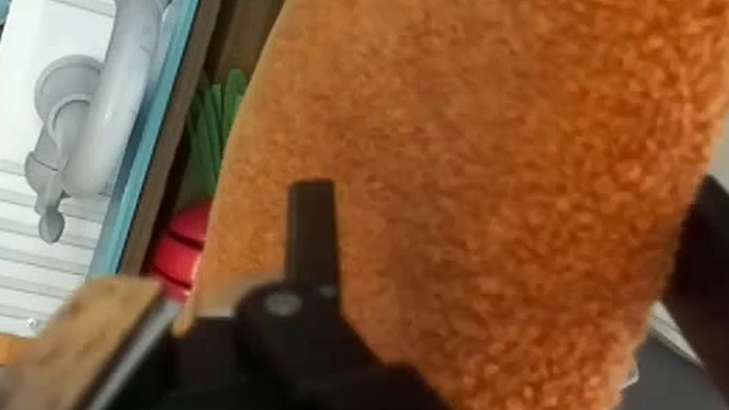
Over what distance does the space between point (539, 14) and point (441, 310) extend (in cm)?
4.7

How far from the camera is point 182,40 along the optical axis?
0.450 meters

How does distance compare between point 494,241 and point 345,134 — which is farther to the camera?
point 345,134

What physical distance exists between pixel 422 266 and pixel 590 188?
31 mm

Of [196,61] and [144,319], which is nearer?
[144,319]

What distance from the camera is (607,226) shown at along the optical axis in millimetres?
148

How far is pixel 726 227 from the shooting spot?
149 mm

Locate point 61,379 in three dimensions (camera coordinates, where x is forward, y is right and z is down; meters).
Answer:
(0.106, -0.031, 0.018)

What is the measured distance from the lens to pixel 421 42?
0.572 ft

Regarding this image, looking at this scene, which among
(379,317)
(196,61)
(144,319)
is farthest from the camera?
(196,61)

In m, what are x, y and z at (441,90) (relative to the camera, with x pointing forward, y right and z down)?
(0.167, 0.012, -0.019)

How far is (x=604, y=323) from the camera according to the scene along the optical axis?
0.152 meters

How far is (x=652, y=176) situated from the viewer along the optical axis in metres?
0.146

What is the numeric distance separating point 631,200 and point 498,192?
0.063ft

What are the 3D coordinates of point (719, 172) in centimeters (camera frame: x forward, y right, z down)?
(135.2, 46.3, -4.3)

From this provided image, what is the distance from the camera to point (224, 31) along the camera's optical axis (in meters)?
0.489

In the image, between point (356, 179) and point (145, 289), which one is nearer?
point (145, 289)

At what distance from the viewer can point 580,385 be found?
0.153m

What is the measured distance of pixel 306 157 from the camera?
200 millimetres

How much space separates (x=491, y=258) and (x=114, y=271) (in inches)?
13.98

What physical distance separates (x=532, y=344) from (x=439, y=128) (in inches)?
1.47

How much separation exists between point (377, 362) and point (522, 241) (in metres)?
0.053

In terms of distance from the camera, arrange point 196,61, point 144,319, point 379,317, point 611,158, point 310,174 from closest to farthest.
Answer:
1. point 144,319
2. point 611,158
3. point 379,317
4. point 310,174
5. point 196,61
